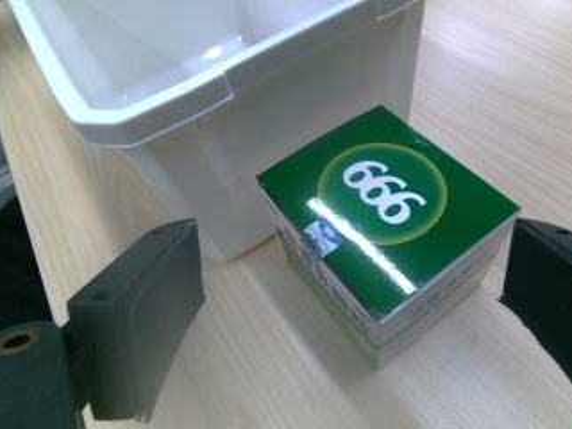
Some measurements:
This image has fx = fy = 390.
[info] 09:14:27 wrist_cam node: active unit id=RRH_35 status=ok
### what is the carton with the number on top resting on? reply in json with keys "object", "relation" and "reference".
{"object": "carton", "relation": "on", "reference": "light wood-look surface"}

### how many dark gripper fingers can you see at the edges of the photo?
there are two dark gripper fingers in view.

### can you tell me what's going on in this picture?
a small carton with a shiny green top sits between two dark gripper fingers on a light wood-look surface, with a white plastic bin right behind it.

### How far into the scene is pixel (120, 224), counting from the camera? Roughly is fine.
It's 11 inches away.

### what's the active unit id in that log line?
the active unit id is RRH_35.

